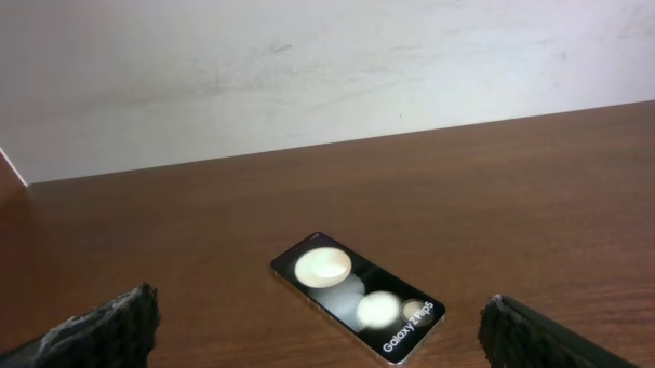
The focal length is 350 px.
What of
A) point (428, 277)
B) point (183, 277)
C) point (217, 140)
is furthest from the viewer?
point (217, 140)

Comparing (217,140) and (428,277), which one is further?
(217,140)

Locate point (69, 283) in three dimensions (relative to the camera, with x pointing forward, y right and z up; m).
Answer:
(0.383, -0.285, -0.110)

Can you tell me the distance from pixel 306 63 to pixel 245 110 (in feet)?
0.429

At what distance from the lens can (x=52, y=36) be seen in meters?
0.540

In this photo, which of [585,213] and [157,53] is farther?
[157,53]

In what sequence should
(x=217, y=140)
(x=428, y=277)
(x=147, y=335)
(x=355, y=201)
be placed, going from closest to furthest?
(x=147, y=335), (x=428, y=277), (x=355, y=201), (x=217, y=140)

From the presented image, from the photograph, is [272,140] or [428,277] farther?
[272,140]

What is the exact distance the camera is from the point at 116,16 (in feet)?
1.735

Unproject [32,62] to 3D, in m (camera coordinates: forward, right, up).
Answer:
(0.558, -0.472, 0.196)

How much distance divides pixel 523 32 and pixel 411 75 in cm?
18.3

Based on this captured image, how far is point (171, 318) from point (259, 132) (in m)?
0.370

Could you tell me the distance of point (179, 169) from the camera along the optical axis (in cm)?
61.5

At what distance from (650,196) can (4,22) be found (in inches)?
35.12

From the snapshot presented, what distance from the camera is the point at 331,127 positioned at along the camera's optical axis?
61.8 cm

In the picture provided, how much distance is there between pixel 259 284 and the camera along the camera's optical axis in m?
0.342

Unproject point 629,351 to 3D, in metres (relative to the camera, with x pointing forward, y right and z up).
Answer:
(0.238, 0.207, -0.115)

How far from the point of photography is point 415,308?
291 millimetres

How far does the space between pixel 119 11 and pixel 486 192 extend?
1.914ft

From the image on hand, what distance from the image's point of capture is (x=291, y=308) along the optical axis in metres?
0.312

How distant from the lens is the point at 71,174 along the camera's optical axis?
2.150 ft

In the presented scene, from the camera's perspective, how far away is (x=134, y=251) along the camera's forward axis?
41.9cm

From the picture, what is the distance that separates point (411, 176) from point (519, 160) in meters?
0.150
